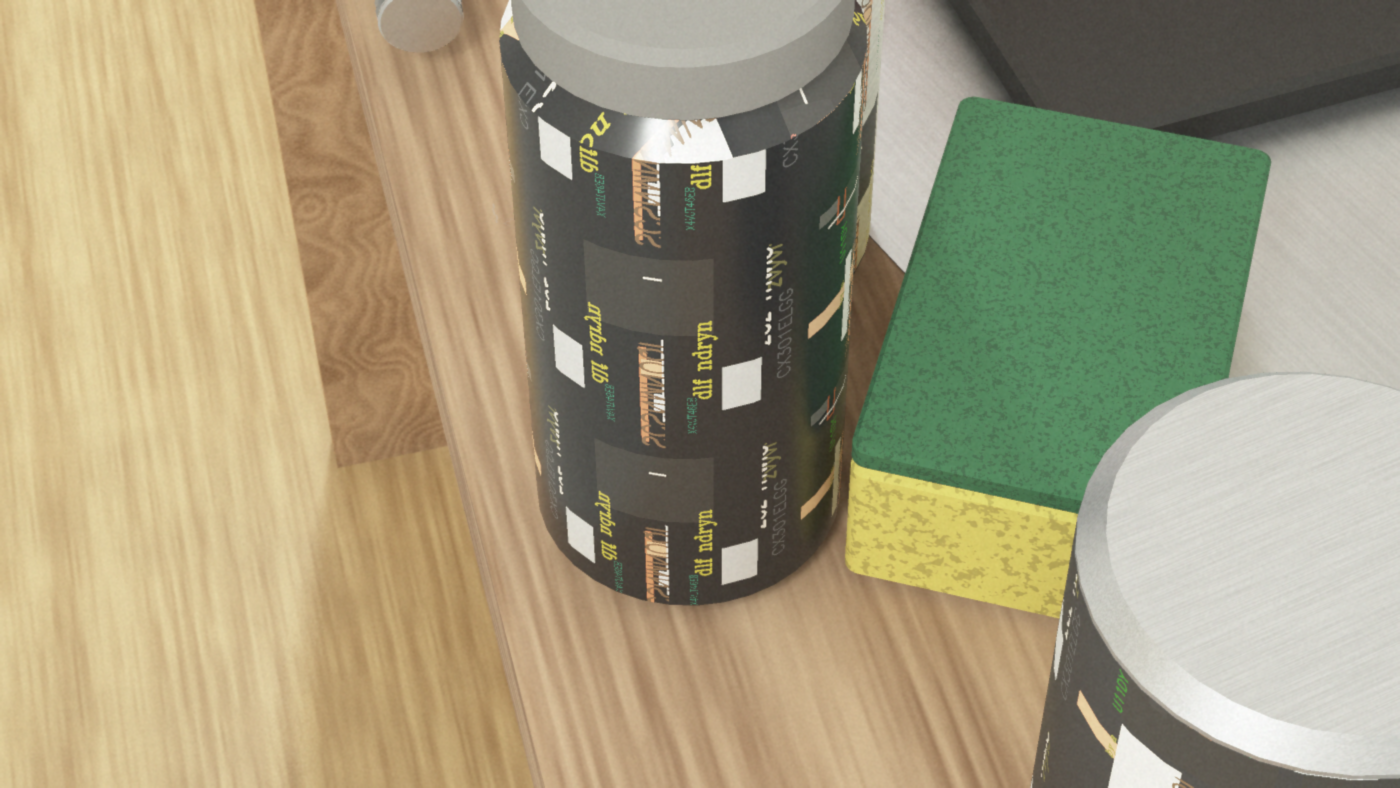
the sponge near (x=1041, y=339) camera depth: 19.6 inches
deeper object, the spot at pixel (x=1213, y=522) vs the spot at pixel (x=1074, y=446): the spot at pixel (x=1074, y=446)
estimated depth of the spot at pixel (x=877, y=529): 19.5 inches
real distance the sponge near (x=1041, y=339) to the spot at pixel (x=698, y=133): 4.5 inches
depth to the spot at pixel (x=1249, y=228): 20.3 inches
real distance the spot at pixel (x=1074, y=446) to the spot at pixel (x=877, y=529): 1.7 inches
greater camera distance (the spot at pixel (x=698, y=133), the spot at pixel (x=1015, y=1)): the spot at pixel (x=1015, y=1)
